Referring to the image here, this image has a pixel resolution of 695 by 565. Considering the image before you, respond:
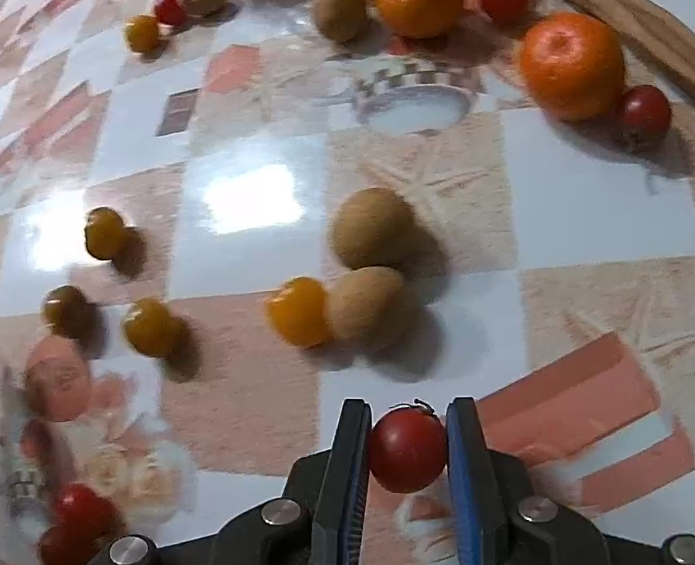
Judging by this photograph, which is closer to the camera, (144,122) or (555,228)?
(555,228)

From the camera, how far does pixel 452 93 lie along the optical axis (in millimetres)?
182

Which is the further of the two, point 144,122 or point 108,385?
point 144,122

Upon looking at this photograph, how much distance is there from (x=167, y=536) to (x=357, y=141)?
166mm

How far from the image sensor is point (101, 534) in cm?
16.2

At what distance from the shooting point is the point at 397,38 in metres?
0.200

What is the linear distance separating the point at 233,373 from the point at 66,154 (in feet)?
0.569

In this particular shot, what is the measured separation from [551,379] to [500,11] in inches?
5.77

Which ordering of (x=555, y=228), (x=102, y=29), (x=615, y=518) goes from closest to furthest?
(x=615, y=518), (x=555, y=228), (x=102, y=29)

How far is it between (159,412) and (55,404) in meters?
0.064

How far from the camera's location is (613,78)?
0.138 metres

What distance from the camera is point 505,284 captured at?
15.4cm

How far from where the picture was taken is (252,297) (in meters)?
0.180

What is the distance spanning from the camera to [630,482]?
4.85 inches

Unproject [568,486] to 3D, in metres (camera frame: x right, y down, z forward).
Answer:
(0.064, 0.060, 0.129)

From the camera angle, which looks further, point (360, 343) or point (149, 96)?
point (149, 96)

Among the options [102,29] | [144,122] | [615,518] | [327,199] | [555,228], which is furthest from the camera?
[102,29]

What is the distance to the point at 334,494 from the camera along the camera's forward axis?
0.078 metres

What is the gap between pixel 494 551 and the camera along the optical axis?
2.54 inches

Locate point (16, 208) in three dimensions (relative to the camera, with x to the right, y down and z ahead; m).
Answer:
(-0.197, -0.043, 0.249)

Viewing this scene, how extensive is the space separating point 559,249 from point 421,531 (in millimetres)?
99

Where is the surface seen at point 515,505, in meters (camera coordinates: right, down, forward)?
(0.027, 0.037, 0.074)

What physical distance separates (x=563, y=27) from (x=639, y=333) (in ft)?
0.342
